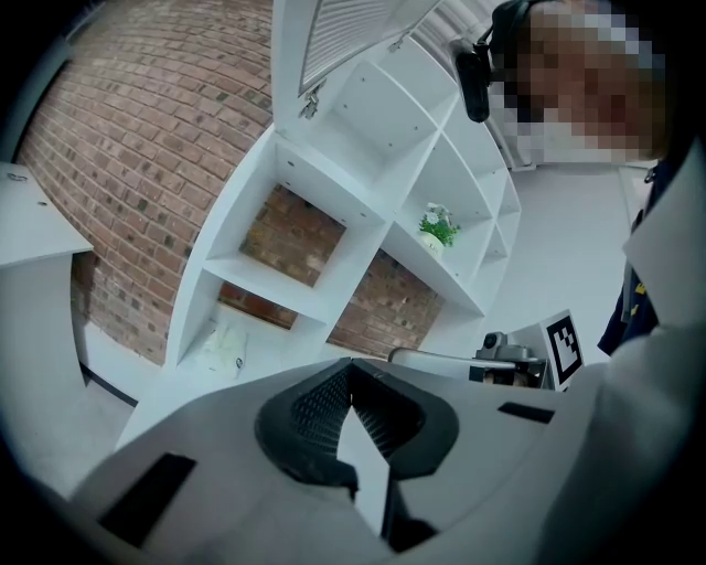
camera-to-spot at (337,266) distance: 44.7 cm
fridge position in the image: Not in this picture
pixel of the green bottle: Green bottle not found
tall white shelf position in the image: (265,286)
